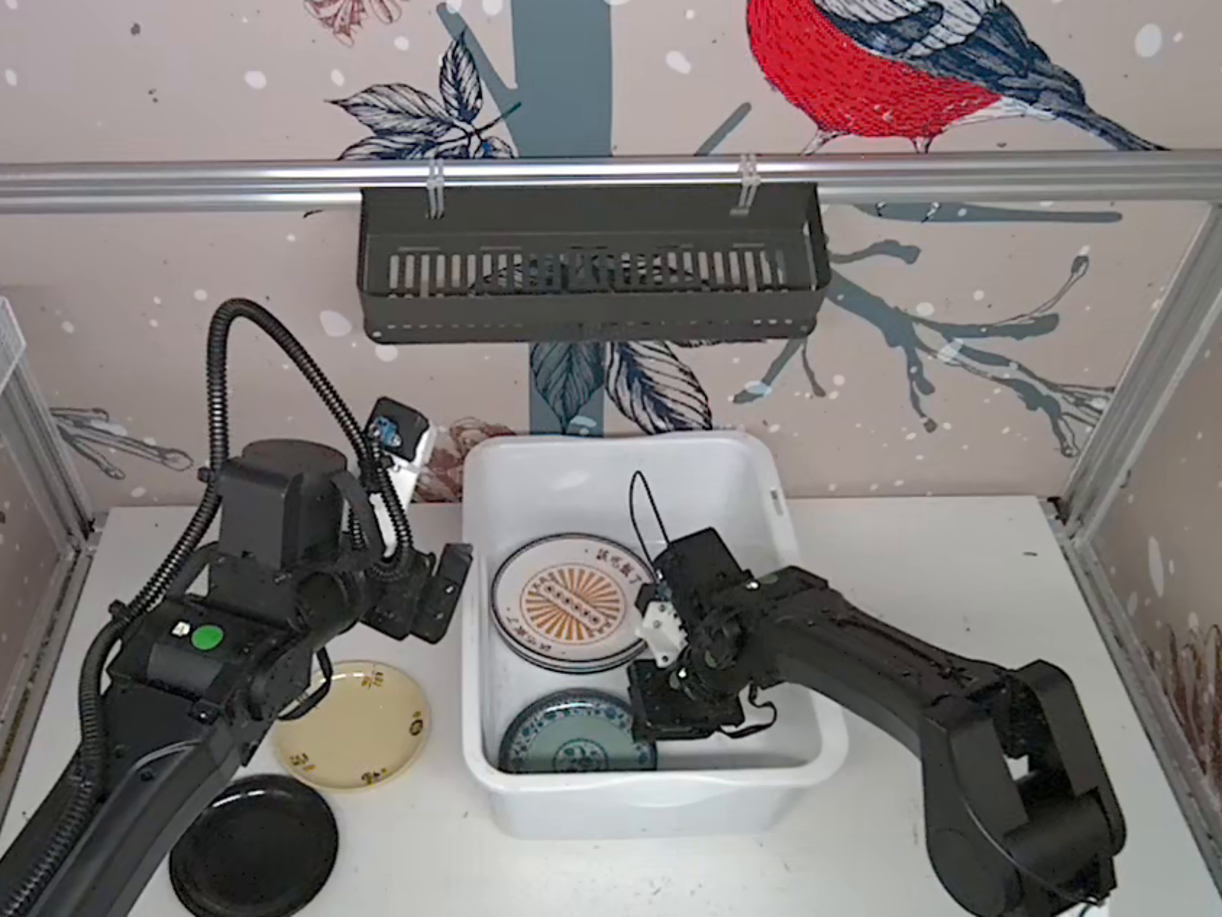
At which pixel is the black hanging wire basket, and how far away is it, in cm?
(494, 264), 108.1 cm
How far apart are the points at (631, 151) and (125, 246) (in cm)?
49.1
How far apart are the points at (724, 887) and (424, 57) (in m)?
0.768
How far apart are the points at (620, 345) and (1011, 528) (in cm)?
50.7
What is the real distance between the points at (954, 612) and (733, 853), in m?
0.396
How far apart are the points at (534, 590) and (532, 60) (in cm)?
50.4
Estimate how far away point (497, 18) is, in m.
0.877
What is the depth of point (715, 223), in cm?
94.7
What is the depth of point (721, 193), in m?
0.946
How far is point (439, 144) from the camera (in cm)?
95.2
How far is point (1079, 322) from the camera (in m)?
1.079
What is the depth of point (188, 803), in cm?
50.9
